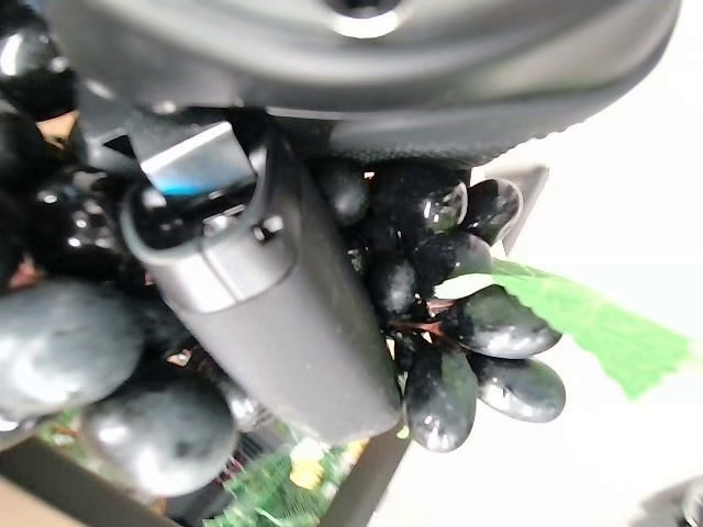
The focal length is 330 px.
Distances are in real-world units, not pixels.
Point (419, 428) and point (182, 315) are 7cm apart.
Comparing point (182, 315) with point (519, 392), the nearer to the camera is point (182, 315).
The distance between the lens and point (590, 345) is 10cm.
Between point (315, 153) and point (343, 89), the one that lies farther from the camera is point (315, 153).
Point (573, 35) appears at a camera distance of 4cm.
